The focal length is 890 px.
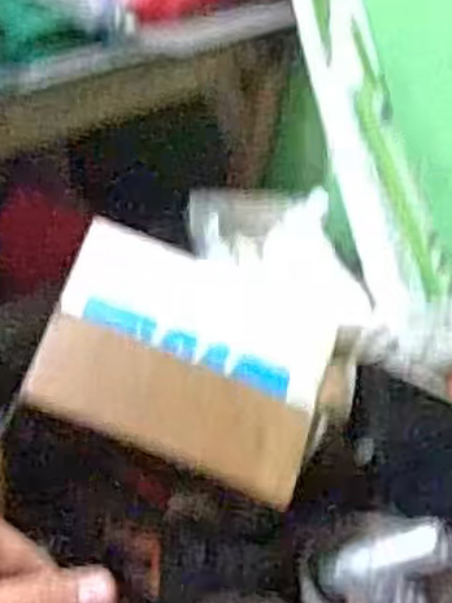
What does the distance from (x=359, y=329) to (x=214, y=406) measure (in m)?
0.293

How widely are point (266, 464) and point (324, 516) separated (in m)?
0.170

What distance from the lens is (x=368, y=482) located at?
3.189ft

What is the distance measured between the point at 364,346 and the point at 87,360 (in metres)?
0.375

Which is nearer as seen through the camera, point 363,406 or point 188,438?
point 188,438

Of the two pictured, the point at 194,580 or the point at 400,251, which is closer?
the point at 194,580

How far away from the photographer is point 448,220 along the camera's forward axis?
1233mm

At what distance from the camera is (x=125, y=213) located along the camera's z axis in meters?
1.090

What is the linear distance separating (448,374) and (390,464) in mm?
151

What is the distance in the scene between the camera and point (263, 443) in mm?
834

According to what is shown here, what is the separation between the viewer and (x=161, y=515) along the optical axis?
3.202ft

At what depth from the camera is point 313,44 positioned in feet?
3.681

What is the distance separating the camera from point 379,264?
1.135 m

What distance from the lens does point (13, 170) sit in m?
0.929

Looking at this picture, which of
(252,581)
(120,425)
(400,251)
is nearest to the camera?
(120,425)

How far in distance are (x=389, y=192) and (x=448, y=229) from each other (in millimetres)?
147

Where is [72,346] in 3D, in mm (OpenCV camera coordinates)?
(-143, 42, 812)

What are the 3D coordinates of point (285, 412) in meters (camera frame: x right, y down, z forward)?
(0.054, 0.104, 0.843)

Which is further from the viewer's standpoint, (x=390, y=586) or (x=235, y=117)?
(x=235, y=117)

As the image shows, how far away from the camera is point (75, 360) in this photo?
0.810 m

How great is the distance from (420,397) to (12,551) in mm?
696

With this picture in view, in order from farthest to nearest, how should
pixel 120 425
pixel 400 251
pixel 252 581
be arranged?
pixel 400 251, pixel 252 581, pixel 120 425

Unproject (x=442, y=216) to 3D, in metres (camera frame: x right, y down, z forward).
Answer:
(0.289, -0.115, 1.238)
